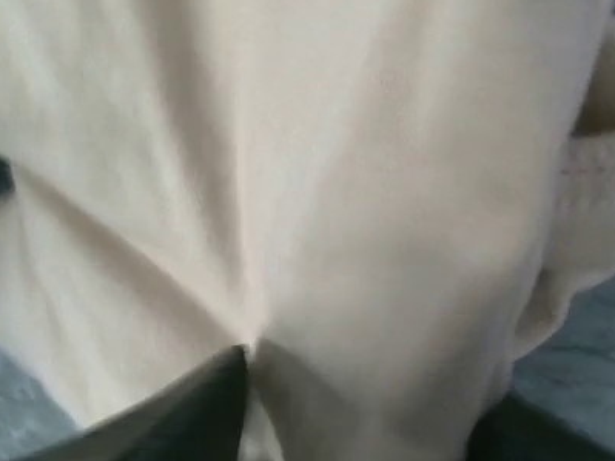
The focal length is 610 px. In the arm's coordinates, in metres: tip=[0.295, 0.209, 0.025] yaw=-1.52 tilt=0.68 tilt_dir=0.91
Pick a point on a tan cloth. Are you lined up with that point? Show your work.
Tan cloth: at (284, 134)
Going straight down, the gripper lands at: (345, 361)
Offset right in the picture ≈ 0.001 m
Offset up in the picture ≈ 0.059 m
Picture right, in the arm's axes = (cos(yaw), sin(yaw)) = (cos(-1.52), sin(-1.52)) = (0.051, -0.999)
Picture up, in the arm's axes = (-sin(yaw), cos(yaw)) = (0.999, 0.051)
Move = offset right × picture right + offset up × picture up = 0.001 × (0.051, -0.999) + 0.059 × (0.999, 0.051) = (0.059, 0.002) m
Target = tip + move = (0.295, 0.209) + (0.059, 0.002) = (0.354, 0.211) m
Length of the move = √(0.059² + 0.002²) = 0.059 m
Lined up (within 0.02 m)? 0.059 ≥ 0.02, so no
